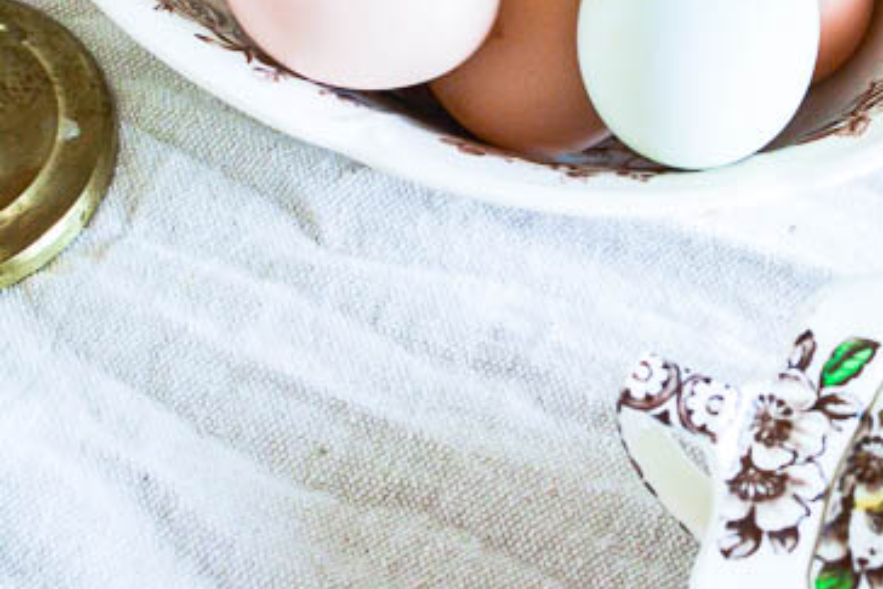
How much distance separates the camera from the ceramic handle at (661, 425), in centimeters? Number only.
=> 55.2
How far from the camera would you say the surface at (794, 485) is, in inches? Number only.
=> 21.5
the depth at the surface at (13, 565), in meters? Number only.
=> 0.606
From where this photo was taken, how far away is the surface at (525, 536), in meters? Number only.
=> 0.620
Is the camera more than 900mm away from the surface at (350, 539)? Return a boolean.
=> False
